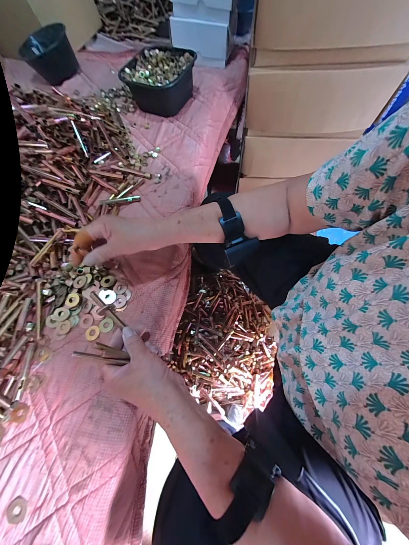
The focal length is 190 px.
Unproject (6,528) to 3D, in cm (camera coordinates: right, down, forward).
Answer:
(-24.6, 31.9, 24.2)

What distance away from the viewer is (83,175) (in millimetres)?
452

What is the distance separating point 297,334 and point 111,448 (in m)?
0.332

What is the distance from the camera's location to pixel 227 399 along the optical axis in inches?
26.28

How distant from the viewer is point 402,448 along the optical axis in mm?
172

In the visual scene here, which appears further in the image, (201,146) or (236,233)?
(201,146)

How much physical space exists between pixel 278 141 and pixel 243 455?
0.822 m

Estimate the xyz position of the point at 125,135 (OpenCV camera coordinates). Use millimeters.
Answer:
(-200, -347, 490)

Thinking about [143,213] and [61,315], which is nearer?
[61,315]

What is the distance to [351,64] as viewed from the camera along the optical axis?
0.482m

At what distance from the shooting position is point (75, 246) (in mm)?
278

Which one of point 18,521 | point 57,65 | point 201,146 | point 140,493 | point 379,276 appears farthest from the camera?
point 57,65

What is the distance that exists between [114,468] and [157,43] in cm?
117.3

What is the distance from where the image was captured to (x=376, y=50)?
45.5cm

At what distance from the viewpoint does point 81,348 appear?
321 millimetres

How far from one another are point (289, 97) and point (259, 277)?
20.67 inches

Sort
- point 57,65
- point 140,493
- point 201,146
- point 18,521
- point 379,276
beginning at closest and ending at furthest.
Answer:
point 379,276, point 18,521, point 140,493, point 201,146, point 57,65

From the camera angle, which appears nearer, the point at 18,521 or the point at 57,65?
the point at 18,521

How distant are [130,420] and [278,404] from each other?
24.3cm

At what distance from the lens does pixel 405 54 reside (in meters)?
0.453

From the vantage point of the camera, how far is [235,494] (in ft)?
0.625

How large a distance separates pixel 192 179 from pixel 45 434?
51.9 centimetres

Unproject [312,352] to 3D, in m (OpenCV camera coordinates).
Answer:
(0.154, 0.114, 0.276)
